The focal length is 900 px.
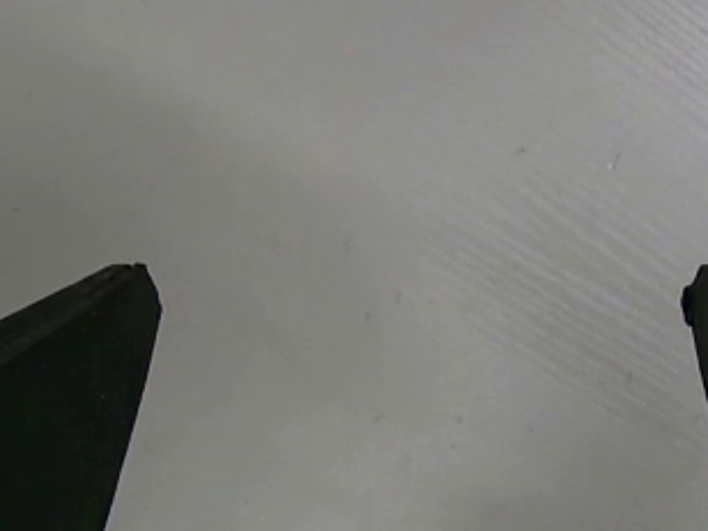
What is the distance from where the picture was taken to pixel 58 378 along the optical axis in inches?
4.78

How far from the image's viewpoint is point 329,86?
1.029 ft

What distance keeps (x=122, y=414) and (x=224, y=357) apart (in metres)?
0.194

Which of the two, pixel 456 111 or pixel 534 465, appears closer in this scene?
pixel 456 111

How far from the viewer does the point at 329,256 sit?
326 millimetres

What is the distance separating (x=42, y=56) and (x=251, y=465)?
0.539 feet

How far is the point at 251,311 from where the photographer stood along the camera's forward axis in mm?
333

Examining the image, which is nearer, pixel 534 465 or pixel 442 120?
pixel 442 120

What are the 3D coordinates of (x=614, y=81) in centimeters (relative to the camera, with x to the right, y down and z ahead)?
(9.1, -6.5, 30.5)

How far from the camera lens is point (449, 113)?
312 millimetres

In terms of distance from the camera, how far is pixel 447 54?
0.308 metres

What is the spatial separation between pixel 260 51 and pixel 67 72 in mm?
68

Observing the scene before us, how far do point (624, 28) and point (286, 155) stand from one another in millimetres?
127

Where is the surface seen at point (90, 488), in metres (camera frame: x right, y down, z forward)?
(-0.036, 0.031, 0.133)

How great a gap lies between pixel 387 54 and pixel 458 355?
111mm

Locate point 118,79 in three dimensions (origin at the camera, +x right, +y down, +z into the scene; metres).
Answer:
(-0.082, -0.065, 0.320)

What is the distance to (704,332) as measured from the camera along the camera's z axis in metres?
0.142

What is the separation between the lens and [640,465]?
0.333 metres

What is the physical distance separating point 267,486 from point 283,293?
7.4 centimetres

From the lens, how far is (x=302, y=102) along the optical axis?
1.036 feet
